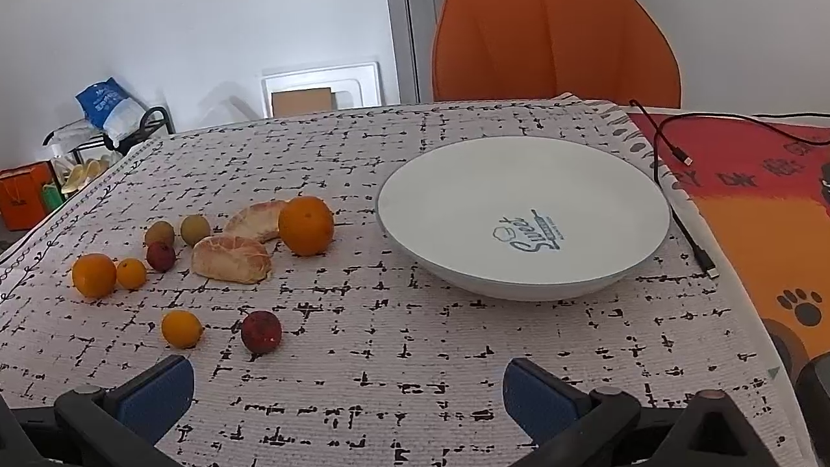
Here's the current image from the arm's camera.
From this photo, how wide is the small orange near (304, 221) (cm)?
3.9 cm.
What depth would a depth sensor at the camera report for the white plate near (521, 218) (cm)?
34.4 cm.
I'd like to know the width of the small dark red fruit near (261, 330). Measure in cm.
2.4 cm.
